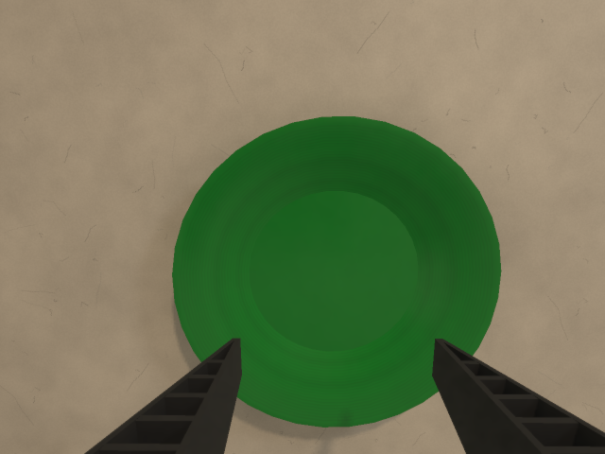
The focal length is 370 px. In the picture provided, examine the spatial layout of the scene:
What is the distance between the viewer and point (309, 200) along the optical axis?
184mm

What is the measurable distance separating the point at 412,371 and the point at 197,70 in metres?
0.18

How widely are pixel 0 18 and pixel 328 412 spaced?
0.25 m

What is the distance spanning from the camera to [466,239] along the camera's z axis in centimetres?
17.7

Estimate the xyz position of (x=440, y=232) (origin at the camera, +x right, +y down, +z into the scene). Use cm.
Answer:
(6.8, 0.3, 18.1)

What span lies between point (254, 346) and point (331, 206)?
0.08m

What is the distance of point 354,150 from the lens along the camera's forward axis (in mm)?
169

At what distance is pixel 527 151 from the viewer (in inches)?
7.23

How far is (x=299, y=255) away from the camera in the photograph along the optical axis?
7.48 inches

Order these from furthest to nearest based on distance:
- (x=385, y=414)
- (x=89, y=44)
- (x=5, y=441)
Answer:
(x=5, y=441), (x=385, y=414), (x=89, y=44)

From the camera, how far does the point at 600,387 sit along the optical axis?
0.21 meters

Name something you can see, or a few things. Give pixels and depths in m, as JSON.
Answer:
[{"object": "plate", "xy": [337, 269], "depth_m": 0.192}]

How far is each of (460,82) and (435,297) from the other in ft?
0.35

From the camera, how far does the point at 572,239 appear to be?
19.4 centimetres

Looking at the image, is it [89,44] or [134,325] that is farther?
[134,325]

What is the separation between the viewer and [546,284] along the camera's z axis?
0.652 feet

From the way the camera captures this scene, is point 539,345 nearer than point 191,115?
No

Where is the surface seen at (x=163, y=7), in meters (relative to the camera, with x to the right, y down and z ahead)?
(-0.064, -0.100, 0.168)
